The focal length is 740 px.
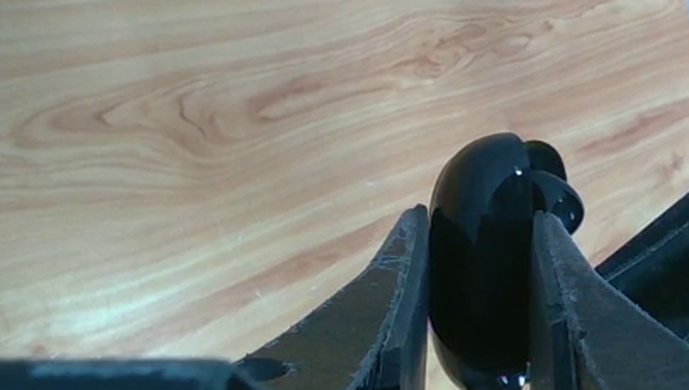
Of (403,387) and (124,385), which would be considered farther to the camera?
(403,387)

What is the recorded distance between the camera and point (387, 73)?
0.49 metres

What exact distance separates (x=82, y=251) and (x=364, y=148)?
0.17 meters

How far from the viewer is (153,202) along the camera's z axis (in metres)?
0.40

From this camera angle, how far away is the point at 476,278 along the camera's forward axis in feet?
0.44

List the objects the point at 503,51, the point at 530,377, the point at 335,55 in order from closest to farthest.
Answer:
1. the point at 530,377
2. the point at 335,55
3. the point at 503,51

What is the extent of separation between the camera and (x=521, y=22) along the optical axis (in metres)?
0.57

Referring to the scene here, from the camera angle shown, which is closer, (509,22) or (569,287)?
(569,287)

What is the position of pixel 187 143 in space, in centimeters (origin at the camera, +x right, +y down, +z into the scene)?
(-8.0, -2.8, 40.9)

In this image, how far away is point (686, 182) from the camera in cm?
72.2

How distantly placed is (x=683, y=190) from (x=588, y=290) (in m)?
0.69

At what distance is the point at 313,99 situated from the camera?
1.492 feet

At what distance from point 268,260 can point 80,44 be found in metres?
0.15

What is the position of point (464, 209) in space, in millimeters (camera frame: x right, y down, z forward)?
(22, 3, 135)

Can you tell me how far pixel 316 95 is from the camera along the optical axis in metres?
0.46

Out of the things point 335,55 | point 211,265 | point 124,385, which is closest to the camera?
point 124,385

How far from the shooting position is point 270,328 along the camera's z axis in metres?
0.43

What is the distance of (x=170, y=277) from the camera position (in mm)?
402

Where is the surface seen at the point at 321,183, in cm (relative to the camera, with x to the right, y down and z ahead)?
(-1.2, -0.7, 45.6)

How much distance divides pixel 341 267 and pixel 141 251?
122 mm

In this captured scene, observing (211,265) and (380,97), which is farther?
(380,97)

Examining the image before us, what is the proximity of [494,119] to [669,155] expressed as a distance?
10.39 inches

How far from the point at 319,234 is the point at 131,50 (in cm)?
14.8
